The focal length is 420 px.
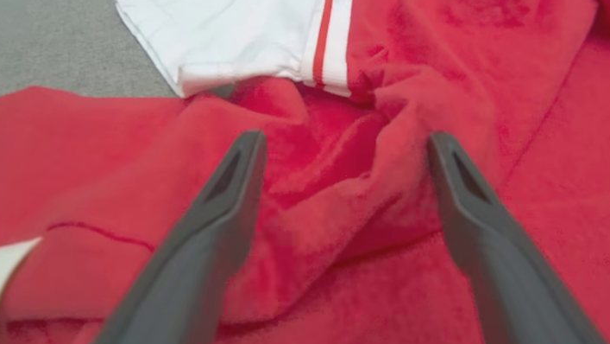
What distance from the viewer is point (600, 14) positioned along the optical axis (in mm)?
176

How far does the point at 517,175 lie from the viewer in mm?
143

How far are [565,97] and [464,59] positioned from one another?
47 mm

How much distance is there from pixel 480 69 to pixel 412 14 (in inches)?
1.42

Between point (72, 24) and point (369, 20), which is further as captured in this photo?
point (72, 24)

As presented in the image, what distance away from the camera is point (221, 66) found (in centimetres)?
16.2

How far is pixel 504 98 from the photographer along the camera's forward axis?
15.2cm

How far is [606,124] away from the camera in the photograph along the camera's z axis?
15.2 cm

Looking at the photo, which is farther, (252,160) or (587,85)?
(587,85)

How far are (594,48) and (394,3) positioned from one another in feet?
0.324

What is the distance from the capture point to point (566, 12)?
16.6cm

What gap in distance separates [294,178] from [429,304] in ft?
0.178

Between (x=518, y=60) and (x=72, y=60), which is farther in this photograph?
(x=72, y=60)

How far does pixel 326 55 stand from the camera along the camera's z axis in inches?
6.36

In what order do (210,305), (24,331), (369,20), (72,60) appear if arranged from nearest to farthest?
1. (210,305)
2. (24,331)
3. (369,20)
4. (72,60)

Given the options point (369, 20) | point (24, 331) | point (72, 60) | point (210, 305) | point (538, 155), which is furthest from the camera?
point (72, 60)

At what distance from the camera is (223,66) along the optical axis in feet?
0.530

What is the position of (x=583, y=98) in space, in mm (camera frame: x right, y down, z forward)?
(117, -30, 161)

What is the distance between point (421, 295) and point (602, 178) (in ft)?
0.270

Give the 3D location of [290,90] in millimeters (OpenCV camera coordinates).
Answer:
(-5, -31, 158)

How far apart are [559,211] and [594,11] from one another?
0.105 metres

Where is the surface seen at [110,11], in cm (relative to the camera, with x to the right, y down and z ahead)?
(-10.2, -8.4, 22.4)

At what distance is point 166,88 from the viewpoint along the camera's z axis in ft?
0.592
